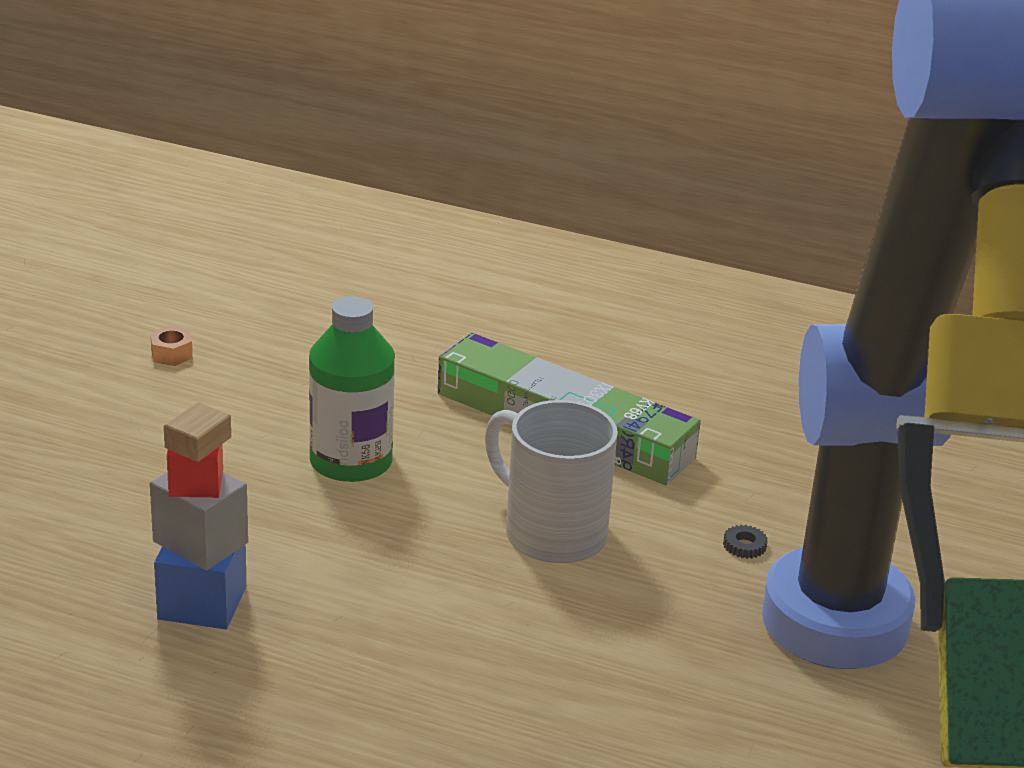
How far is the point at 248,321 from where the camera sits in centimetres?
169.1

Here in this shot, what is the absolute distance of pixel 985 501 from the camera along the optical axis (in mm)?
1520

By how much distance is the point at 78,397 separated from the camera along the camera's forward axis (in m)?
1.58

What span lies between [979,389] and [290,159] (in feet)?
4.12

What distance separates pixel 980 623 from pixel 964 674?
28 mm

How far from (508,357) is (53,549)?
1.295 ft

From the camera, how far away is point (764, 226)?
78.89 inches

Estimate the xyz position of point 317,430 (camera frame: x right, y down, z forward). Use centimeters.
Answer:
(-14.5, 3.5, 148.8)

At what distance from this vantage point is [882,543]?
1.31m

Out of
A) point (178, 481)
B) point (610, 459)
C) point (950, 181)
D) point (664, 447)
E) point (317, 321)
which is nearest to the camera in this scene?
point (950, 181)

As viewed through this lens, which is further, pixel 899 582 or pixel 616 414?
pixel 616 414

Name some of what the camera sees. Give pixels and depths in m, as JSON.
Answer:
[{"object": "block", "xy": [197, 431], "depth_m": 1.278}]

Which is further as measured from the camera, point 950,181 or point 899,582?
point 899,582

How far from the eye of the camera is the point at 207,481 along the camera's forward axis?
4.261ft

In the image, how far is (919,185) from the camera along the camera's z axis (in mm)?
1110

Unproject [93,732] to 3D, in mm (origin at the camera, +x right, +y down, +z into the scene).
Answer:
(-264, 220, 1255)

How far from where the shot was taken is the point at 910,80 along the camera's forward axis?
1057 mm

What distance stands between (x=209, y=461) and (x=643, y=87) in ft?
2.74
